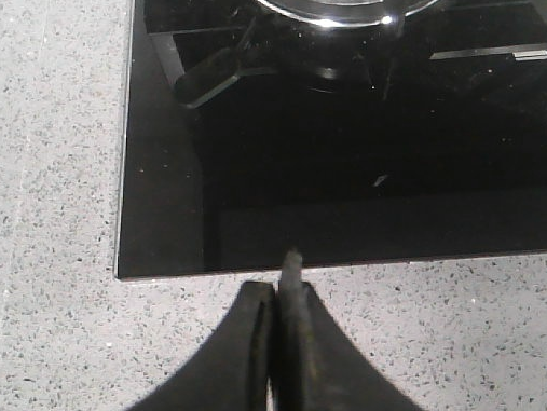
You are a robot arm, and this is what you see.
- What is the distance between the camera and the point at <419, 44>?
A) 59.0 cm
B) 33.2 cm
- B
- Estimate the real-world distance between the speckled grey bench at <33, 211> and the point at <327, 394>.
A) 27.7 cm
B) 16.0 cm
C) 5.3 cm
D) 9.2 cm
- A
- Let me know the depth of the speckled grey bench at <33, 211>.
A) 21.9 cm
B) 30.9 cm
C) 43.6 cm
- B
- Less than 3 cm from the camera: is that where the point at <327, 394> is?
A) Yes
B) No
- B
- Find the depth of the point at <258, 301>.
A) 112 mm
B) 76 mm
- A
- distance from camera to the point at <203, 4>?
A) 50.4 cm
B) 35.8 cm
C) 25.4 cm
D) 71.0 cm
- B
